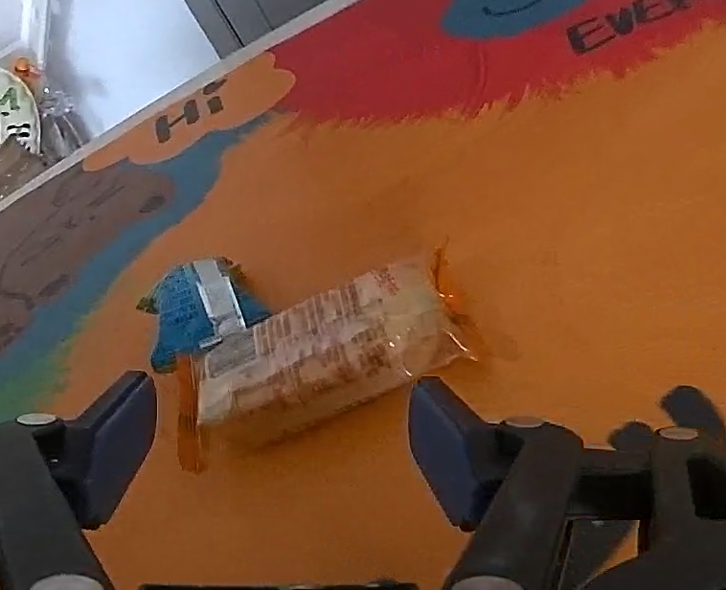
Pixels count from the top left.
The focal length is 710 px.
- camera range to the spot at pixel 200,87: 19 inches
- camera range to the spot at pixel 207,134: 16 inches
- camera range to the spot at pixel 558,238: 10 inches
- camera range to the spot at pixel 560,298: 9 inches
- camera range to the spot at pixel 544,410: 8 inches
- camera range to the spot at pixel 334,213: 12 inches
